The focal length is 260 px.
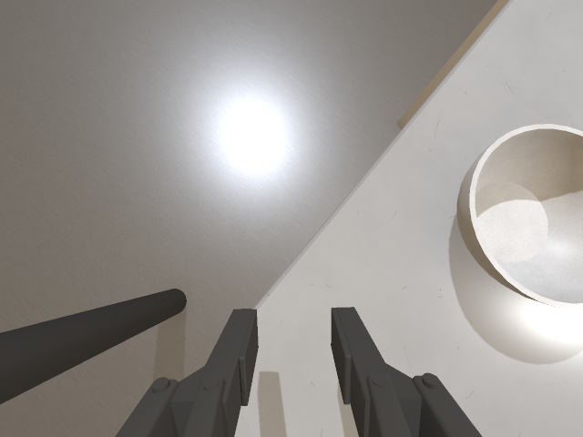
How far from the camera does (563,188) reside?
16.9 cm

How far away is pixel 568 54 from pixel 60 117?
1.403m

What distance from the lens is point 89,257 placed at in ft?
3.045

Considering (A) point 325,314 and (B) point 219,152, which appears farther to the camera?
(B) point 219,152

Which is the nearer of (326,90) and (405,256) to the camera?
(405,256)

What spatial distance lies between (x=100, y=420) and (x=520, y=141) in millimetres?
1249

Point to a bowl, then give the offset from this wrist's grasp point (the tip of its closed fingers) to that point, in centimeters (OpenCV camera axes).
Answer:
[528, 213], offset (15.9, -5.6, 5.0)

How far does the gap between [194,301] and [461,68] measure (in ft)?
3.129

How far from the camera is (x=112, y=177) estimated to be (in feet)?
3.209

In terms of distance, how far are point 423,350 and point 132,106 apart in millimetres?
1240

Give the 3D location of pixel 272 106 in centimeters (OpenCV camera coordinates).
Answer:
(-7.6, -45.6, 104.9)

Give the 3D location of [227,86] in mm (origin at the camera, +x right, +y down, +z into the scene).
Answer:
(-262, -537, 1055)

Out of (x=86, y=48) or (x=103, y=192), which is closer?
(x=103, y=192)

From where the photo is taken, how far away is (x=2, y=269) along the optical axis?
91.1 cm

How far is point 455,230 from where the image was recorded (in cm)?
17.5

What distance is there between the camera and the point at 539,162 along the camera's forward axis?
0.169 m

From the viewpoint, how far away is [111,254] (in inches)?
36.71

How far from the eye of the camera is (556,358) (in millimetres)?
164
